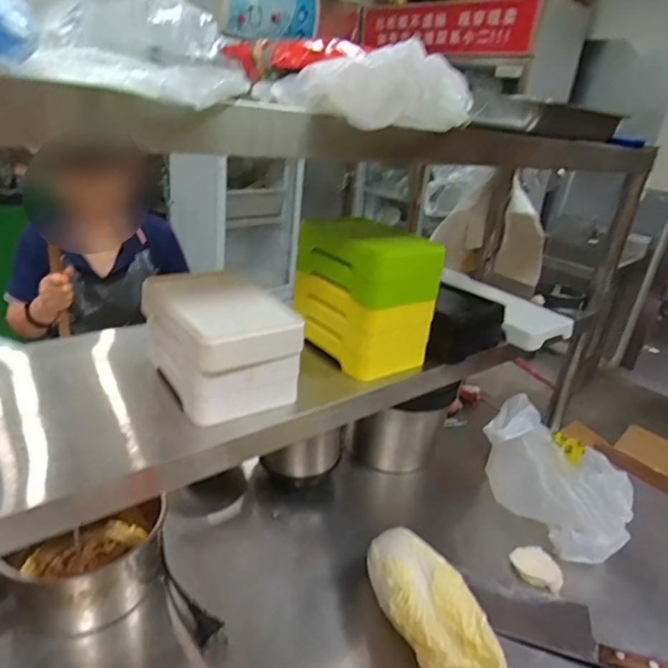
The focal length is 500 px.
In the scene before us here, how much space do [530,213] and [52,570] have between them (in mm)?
1058

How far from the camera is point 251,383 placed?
502mm

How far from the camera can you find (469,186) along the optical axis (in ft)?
3.591

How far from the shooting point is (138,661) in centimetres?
59.9

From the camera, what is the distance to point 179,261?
1468 millimetres

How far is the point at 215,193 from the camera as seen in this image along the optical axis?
8.822 ft

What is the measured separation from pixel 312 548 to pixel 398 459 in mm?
259

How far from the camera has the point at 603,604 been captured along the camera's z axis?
709mm

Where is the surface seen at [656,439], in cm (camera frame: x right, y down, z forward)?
(129.9, 42.5, 200.7)

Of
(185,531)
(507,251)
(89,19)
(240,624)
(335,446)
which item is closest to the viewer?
(89,19)

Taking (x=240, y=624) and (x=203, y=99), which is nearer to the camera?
(x=203, y=99)

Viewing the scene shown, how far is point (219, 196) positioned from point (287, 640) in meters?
2.441

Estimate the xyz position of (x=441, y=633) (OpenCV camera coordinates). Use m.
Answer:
(0.121, 0.338, 0.562)

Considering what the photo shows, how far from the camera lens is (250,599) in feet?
2.079

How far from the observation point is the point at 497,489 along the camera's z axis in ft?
2.797

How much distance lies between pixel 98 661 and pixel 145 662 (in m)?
0.069

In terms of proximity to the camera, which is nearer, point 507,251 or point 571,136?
point 571,136

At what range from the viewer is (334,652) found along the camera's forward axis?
2.014 feet

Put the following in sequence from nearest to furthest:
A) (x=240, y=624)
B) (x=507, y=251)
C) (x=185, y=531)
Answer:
(x=240, y=624)
(x=185, y=531)
(x=507, y=251)

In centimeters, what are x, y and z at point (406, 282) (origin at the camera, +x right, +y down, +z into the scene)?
(8.6, -6.0, 58.6)

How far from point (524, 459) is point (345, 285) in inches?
17.14

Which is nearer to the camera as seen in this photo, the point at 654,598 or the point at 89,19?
the point at 89,19

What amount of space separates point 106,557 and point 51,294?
68.2 centimetres
